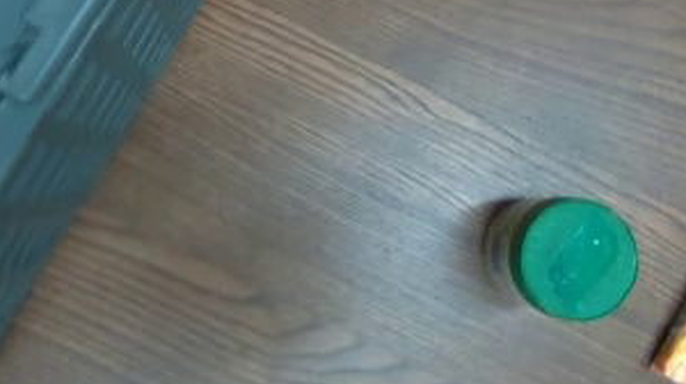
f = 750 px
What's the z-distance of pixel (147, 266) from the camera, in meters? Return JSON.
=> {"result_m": 0.469}
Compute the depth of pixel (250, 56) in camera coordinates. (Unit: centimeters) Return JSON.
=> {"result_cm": 47.5}
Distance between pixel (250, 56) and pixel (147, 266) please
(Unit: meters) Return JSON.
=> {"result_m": 0.147}
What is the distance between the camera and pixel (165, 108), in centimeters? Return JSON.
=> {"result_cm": 47.2}
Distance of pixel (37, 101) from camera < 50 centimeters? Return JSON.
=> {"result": true}
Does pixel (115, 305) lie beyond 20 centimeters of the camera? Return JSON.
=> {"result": true}
